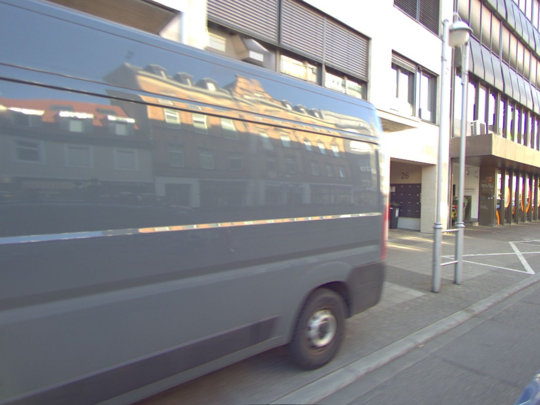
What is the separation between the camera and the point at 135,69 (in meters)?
1.88

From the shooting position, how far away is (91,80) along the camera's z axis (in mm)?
1731

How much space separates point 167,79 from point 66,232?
3.16ft

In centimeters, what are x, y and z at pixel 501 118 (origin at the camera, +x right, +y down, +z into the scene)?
(1158, -404, 1622)

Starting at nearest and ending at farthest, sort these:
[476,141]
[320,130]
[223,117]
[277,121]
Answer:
[223,117], [277,121], [320,130], [476,141]

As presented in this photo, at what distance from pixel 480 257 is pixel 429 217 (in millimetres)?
4824

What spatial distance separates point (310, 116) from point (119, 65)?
1.46 m

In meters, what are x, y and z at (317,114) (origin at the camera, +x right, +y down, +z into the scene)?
(0.40, -0.70, 2.77)

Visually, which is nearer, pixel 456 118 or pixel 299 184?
pixel 299 184

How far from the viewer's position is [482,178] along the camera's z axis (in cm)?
1681

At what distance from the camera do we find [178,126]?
2022 millimetres

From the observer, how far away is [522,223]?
17.6m

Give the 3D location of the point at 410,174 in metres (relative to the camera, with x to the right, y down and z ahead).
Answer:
(5.92, -1.11, 13.81)

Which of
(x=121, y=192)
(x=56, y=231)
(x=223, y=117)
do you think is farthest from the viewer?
(x=223, y=117)

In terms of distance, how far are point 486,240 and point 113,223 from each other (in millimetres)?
12229

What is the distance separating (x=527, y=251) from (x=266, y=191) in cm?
981

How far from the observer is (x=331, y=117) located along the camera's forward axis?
2.87 metres

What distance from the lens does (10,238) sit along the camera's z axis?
1510mm

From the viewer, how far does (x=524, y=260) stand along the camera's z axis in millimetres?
7798

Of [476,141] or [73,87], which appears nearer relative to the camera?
[73,87]

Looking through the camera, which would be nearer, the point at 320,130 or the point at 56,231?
the point at 56,231

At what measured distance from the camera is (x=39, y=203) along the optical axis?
1.58m

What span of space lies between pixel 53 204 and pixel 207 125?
933 millimetres
